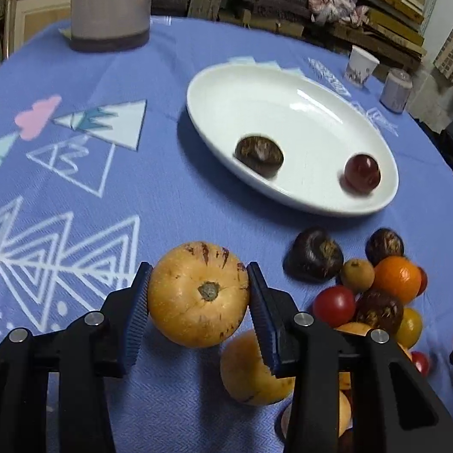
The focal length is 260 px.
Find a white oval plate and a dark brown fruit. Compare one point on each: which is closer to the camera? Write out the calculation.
White oval plate: at (310, 99), depth ≈ 34.0 cm
Dark brown fruit: at (260, 154), depth ≈ 21.7 cm
Comparison: 21.7 < 34.0
Closer: dark brown fruit
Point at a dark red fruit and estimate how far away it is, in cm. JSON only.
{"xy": [363, 173], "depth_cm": 22.0}
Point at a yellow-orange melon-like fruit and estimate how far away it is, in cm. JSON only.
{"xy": [199, 293], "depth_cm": 9.7}
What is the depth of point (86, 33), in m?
0.359
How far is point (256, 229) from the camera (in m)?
0.206
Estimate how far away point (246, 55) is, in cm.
45.1
